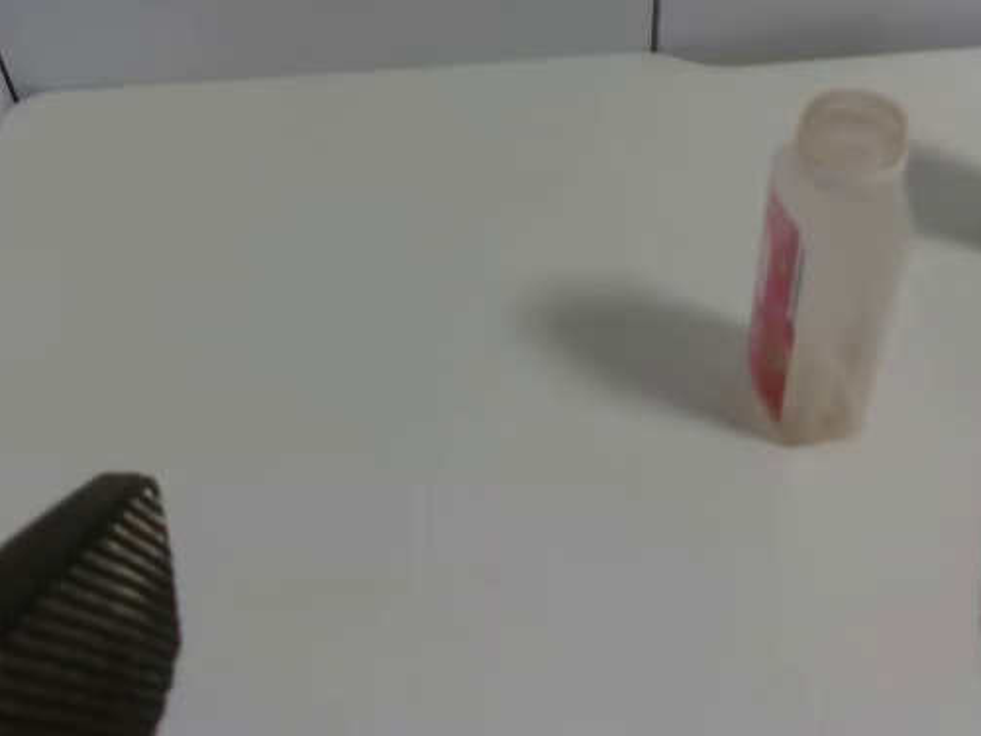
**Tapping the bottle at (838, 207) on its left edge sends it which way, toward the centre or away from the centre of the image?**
Away from the centre

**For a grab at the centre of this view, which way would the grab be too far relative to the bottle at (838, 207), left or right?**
Left

